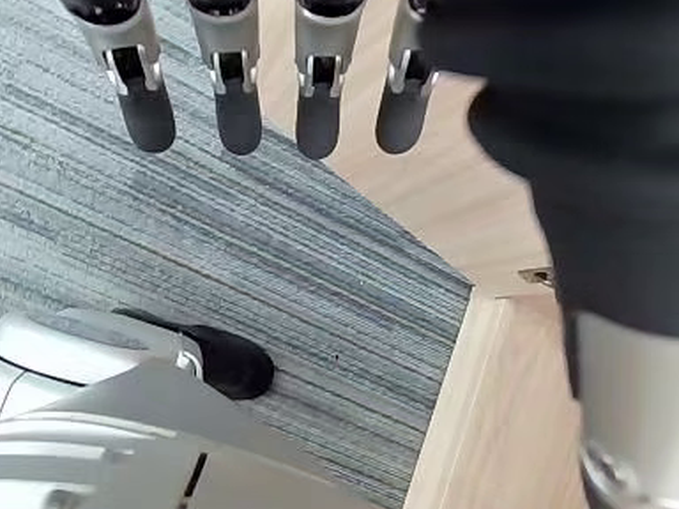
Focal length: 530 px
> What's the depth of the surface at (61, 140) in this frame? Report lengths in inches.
21.4
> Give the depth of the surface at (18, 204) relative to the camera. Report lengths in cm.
51.9
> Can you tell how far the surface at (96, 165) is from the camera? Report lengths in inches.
21.8
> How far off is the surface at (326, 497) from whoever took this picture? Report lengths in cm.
12.5
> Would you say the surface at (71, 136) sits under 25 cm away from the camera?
No.
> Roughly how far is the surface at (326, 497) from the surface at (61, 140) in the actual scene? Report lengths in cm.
53.9
